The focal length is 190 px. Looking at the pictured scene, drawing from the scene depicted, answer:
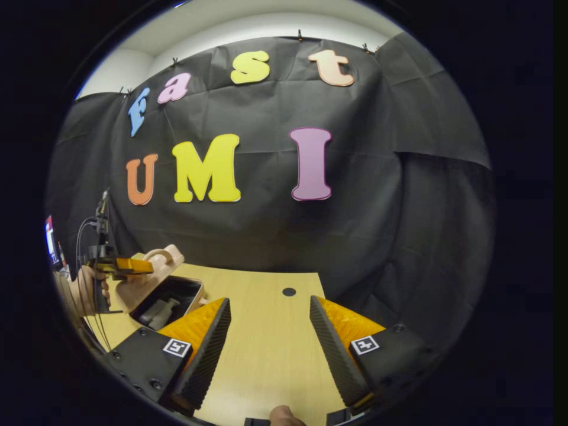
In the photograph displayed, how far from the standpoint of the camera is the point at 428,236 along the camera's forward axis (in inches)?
27.34

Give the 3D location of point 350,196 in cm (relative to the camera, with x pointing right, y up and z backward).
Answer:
(28.6, 8.4, -80.2)

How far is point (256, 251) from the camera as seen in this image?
2.774 ft

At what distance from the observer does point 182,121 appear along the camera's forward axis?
0.75 meters

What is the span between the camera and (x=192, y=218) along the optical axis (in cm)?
80.8

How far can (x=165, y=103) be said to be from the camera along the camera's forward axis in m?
0.73

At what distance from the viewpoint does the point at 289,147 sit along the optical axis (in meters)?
0.74

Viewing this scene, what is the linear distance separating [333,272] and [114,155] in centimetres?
149.7

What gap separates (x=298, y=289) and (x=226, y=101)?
979 mm

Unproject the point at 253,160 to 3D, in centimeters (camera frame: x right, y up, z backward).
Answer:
(-11.8, 24.5, -75.3)

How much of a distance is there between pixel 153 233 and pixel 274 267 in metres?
0.68

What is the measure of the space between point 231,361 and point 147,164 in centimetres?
103.2

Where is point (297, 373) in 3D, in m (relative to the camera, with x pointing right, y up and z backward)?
(0.050, -0.462, -0.333)

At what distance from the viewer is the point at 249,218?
0.80 m

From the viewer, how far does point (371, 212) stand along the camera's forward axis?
81.3cm

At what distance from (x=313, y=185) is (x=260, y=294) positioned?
0.54m

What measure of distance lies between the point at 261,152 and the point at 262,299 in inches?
25.60

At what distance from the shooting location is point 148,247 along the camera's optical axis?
890mm
